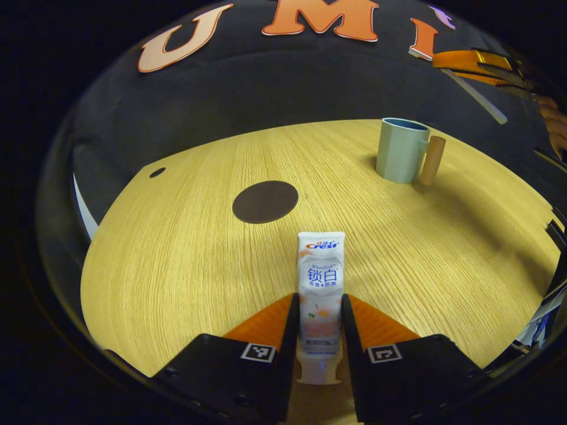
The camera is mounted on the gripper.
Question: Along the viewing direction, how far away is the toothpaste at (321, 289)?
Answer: 12.3 cm

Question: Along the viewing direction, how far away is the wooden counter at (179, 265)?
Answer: 20.4 cm

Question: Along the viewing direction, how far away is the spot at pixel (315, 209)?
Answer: 25.0 cm

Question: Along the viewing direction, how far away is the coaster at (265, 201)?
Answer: 27.8 cm

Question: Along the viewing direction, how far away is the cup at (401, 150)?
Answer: 23.4 cm

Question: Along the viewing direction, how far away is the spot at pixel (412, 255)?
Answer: 16.8 cm

